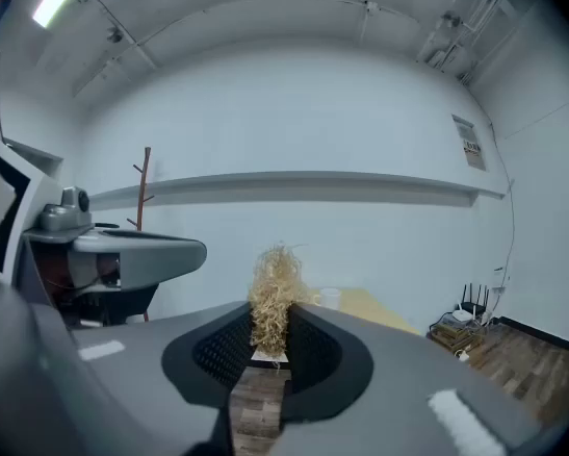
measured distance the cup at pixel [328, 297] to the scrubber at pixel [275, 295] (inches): 27
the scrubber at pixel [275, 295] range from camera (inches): 3
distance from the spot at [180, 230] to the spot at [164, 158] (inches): 22
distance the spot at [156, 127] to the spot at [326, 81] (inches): 56
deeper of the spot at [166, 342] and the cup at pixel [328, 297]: cup at pixel [328, 297]
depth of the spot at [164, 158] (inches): 36
